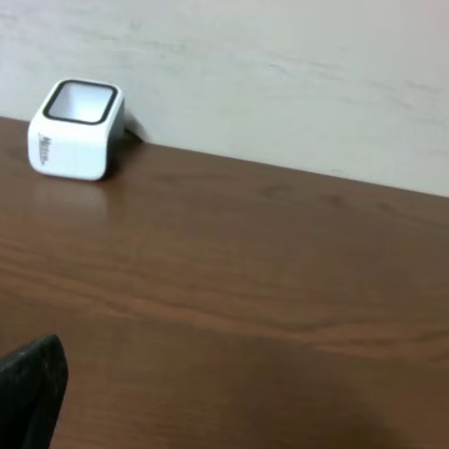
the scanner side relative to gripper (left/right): Left
